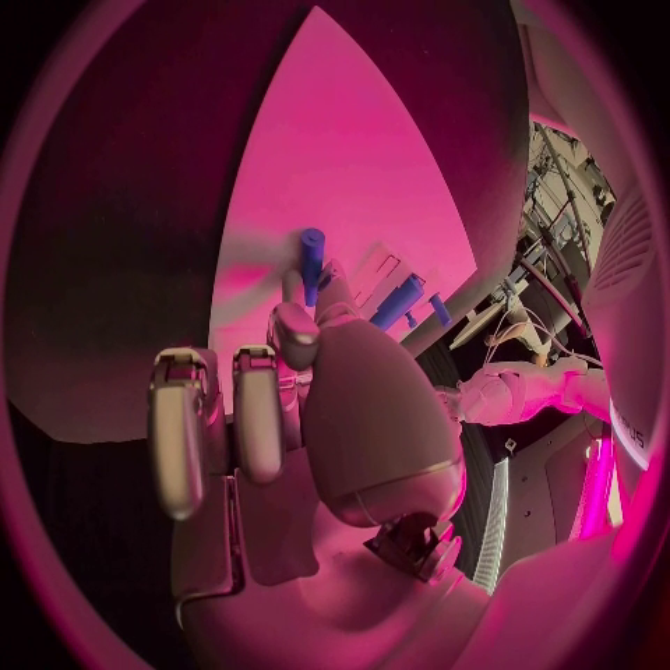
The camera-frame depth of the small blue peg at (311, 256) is 109 mm.
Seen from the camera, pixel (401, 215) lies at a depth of 130 mm.
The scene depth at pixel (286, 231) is 104 mm.
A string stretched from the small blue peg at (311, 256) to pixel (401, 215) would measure 79 mm.
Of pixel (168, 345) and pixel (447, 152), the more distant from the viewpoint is pixel (168, 345).
